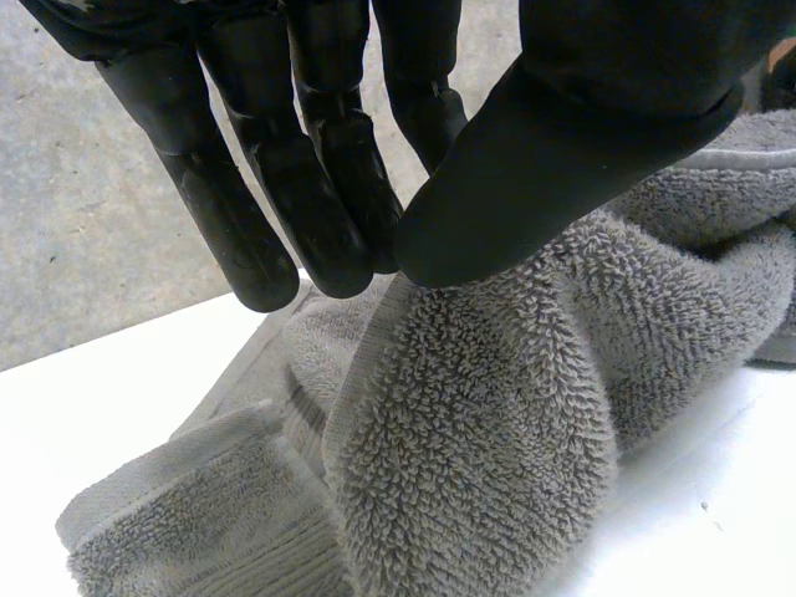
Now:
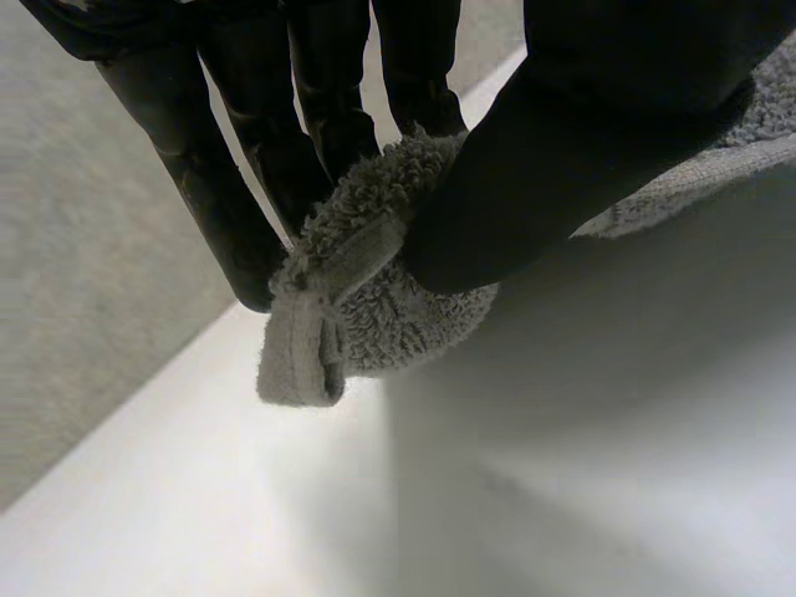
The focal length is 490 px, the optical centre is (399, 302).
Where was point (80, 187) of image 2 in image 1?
[84, 139]
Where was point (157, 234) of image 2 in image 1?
[141, 211]
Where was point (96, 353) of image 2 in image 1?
[25, 301]
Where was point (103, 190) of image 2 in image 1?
[106, 151]
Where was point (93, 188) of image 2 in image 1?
[97, 145]
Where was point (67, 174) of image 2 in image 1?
[77, 123]
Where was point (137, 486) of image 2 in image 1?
out of view
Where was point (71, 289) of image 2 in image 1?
[30, 230]
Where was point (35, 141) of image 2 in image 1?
[60, 81]
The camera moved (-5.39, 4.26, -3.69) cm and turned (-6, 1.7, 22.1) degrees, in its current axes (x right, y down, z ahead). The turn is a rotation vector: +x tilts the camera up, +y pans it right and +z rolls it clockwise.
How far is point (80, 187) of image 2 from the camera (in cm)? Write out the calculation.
Same point in image 1: (84, 139)
Lens distortion: small
Corrected for the turn = (84, 139) rotated by (6, -1.7, -22.1) degrees = (4, 220)
Disparity in x = 4 - 80 = -76 px
Pixels from centre = 4 - 399 = -395 px
Depth = (focal length · move right - pixels from centre · move ahead) / disparity = (490 · (-5.39) - (-395) · (-3.69)) / (-76) = (-2641.1 - 1457.55) / (-76) = -4098.65 / (-76) = 53.9 cm
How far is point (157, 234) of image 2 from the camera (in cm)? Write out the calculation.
Same point in image 1: (141, 211)
Lens distortion: small
Corrected for the turn = (141, 211) rotated by (6, -1.7, -22.1) degrees = (93, 267)
Disparity in x = 93 - 157 = -64 px
Pixels from centre = 93 - 399 = -306 px
Depth = (focal length · move right - pixels from centre · move ahead) / disparity = (490 · (-5.39) - (-306) · (-3.69)) / (-64) = (-2641.1 - 1129.14) / (-64) = -3770.24 / (-64) = 58.9 cm
